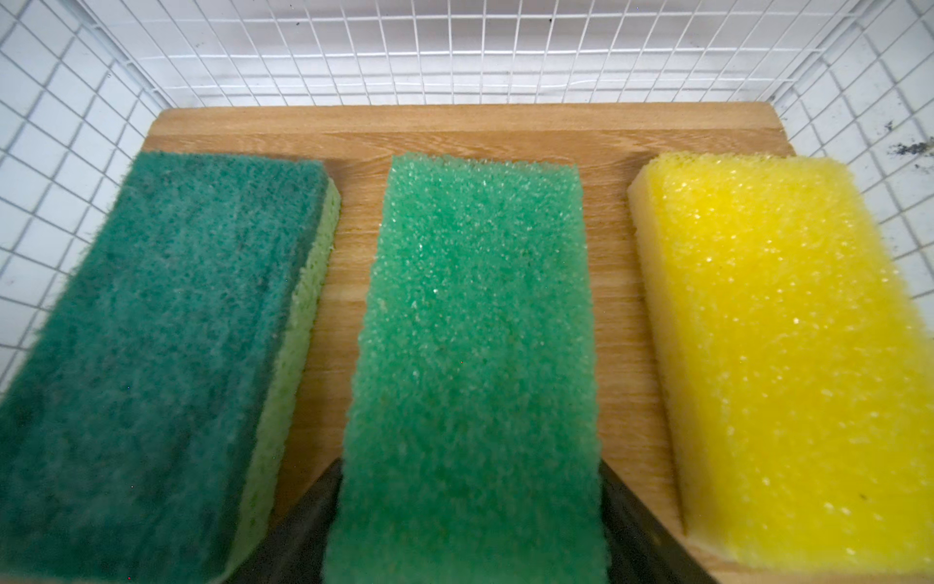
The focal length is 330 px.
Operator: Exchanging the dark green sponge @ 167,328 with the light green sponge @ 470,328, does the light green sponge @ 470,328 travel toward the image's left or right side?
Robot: left
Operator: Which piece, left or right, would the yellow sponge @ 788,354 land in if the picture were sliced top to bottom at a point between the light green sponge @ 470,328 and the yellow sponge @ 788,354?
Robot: right
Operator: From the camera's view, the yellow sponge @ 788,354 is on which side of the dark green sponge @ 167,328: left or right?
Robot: right
